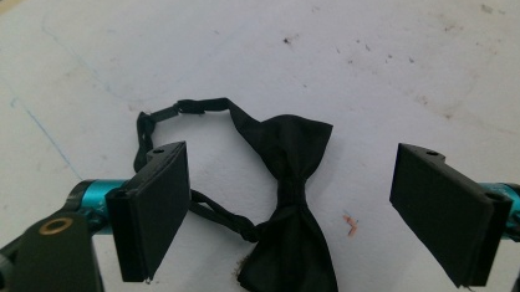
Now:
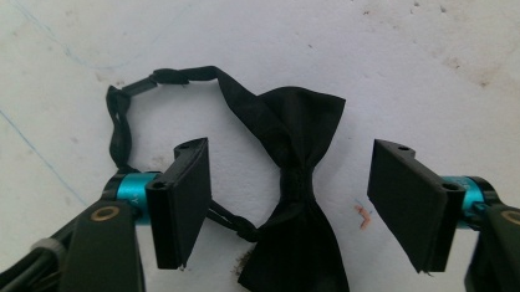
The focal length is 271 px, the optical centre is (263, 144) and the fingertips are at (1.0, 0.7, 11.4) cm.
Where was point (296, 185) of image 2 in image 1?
[290, 190]
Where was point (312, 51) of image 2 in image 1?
[307, 90]
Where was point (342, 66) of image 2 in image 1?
[331, 101]
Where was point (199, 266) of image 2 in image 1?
[202, 268]
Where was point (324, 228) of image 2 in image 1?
[316, 233]
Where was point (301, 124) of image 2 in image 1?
[296, 144]
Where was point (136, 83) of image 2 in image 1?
[162, 111]
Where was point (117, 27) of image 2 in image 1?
[150, 70]
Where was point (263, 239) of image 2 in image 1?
[261, 239]
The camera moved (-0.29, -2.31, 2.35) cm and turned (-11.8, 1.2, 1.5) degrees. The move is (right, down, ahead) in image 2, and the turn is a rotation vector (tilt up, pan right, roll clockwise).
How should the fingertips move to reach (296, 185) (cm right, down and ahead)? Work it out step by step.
Match in image 1: (290, 190)
Lens distortion: small
Without the rotation = (290, 190) rotated by (11.8, -1.2, -1.5) degrees = (284, 133)
Disparity in y = 133 - 185 = -52 px
Pixels from centre = 133 - 144 = -11 px
Depth = (focal length * move down - pixels from centre * move ahead) / disparity = (271 * (-2.31) - (-11) * 2.35) / (-52) = (-626.01 - (-25.85)) / (-52) = -600.16 / (-52) = 11.5 cm
Right of the camera = (x - centre x) * depth / focal length = (296 - 263) * 11.5 / 271 = 1.4 cm
Down from the camera = (y - centre y) * depth / focal length = (185 - 144) * 11.5 / 271 = 1.7 cm
From the fingertips = (right, down, depth) - fingertips = (1.4, 1.7, 11.5) - (1.0, 0.7, 11.4) = (0.4, 1.0, 0.1) cm
Would the fingertips close on that exact spot? maybe
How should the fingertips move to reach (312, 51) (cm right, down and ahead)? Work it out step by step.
Match in image 1: (307, 90)
Lens distortion: small
Without the rotation = (307, 90) rotated by (11.8, -1.2, -1.5) degrees = (302, 28)
Disparity in y = 28 - 51 = -23 px
Pixels from centre = 28 - 144 = -116 px
Depth = (focal length * move down - pixels from centre * move ahead) / disparity = (271 * (-2.31) - (-116) * 2.35) / (-23) = (-626.01 - (-272.6)) / (-23) = -353.41 / (-23) = 15.4 cm
Right of the camera = (x - centre x) * depth / focal length = (312 - 263) * 15.4 / 271 = 2.8 cm
Down from the camera = (y - centre y) * depth / focal length = (51 - 144) * 15.4 / 271 = -5.3 cm
From the fingertips = (right, down, depth) - fingertips = (2.8, -5.3, 15.4) - (1.0, 0.7, 11.4) = (1.8, -6.0, 4.0) cm
Would the fingertips close on that exact spot? no
